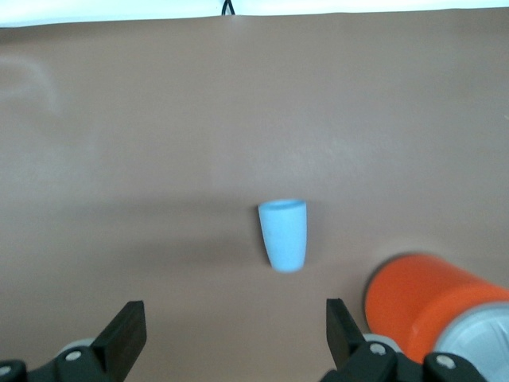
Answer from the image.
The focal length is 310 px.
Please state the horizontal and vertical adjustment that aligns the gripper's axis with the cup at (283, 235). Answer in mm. 56 mm right, 43 mm down
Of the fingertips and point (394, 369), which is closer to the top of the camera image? the fingertips
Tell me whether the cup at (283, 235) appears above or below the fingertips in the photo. above
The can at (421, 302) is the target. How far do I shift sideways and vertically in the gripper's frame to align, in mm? 226 mm right, 109 mm down
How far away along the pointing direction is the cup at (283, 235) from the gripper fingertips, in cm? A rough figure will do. 31 cm
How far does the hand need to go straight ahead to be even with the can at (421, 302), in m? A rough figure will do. 0.22 m
